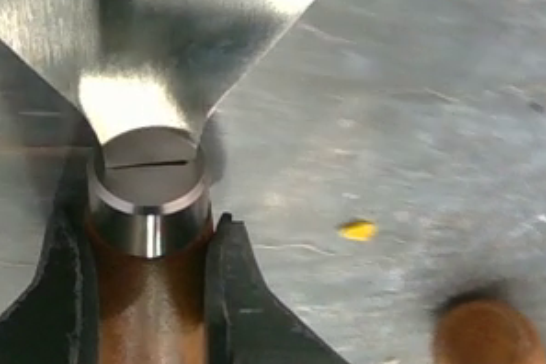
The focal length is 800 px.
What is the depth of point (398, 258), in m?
0.190
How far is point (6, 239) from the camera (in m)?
0.151
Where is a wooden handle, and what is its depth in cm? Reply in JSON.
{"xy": [491, 355], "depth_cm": 20.2}
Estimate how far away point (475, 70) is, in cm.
13.6
